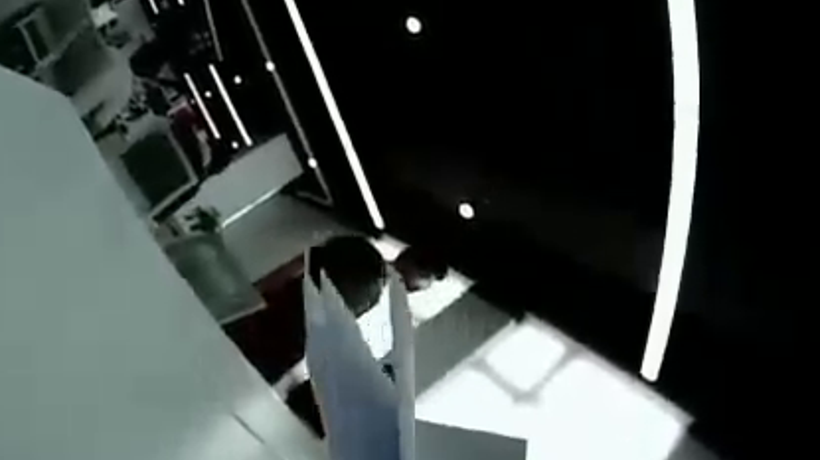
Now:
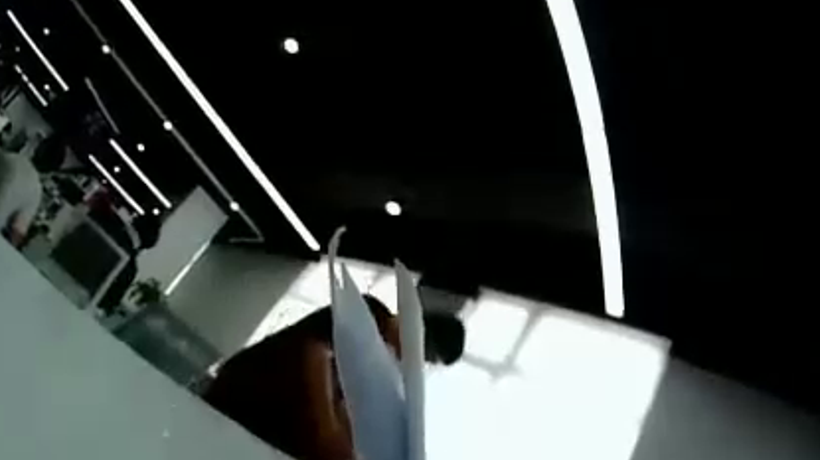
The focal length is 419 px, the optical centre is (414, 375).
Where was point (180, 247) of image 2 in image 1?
[248, 186]
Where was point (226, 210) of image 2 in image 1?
[303, 164]
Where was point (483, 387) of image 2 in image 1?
[503, 409]
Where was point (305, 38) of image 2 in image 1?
[428, 23]
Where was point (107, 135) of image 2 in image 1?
[209, 58]
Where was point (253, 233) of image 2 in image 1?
[323, 194]
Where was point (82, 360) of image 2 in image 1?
[128, 268]
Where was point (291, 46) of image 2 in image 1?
[413, 26]
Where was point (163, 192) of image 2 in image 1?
[246, 128]
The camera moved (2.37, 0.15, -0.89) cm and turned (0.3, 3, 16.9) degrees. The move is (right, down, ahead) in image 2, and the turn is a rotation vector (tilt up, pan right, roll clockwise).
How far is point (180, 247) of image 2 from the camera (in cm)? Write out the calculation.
Match in image 1: (248, 186)
Lens distortion: too large to triangulate
Estimated depth ≈ 486.7 cm
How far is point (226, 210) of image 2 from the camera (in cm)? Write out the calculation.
Match in image 1: (303, 164)
Lens distortion: too large to triangulate
Estimated depth ≈ 523.6 cm
